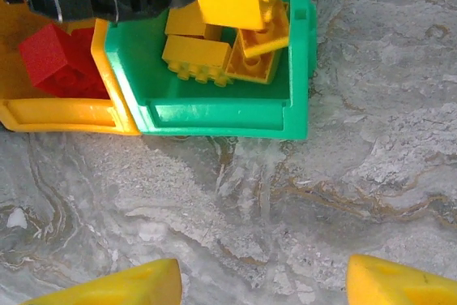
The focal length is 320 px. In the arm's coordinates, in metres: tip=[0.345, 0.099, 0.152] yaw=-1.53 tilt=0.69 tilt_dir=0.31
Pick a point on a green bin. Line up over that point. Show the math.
Green bin: at (219, 115)
Where the gripper would land: (306, 243)
Error right in the image ≈ -0.048 m
Error up in the image ≈ 0.083 m
Image right, in the arm's axes = (cos(yaw), sin(yaw)) = (cos(-1.53), sin(-1.53)) = (0.041, -0.999)
Image up, in the arm's axes = (-sin(yaw), cos(yaw)) = (0.999, 0.041)
Move = error right · image right + error up · image up = -0.048 · (0.041, -0.999) + 0.083 · (0.999, 0.041) = (0.081, 0.051) m
Goal = tip + move = (0.345, 0.099) + (0.081, 0.051) = (0.426, 0.150) m
Distance to move = √(0.081² + 0.051²) = 0.096 m
Lined up to begin with (within 0.02 m)? 0.096 ≥ 0.02, so no
